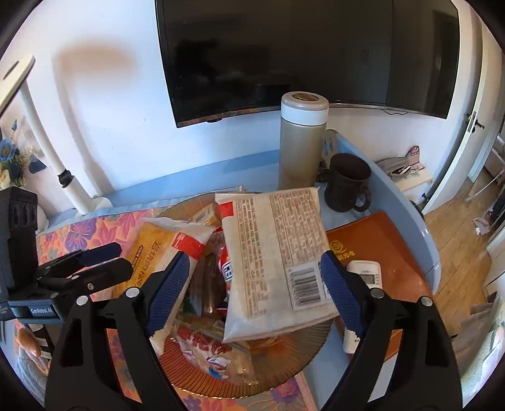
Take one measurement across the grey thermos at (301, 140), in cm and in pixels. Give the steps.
True size ≈ 6.7 cm
Edge pixels: (279, 140), (323, 141)
Size in pixels = sqrt((323 - 279)^2 + (141 - 140)^2) = 44 px
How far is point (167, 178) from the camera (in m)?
0.443
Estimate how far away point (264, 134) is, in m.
0.455
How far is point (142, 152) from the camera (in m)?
0.385
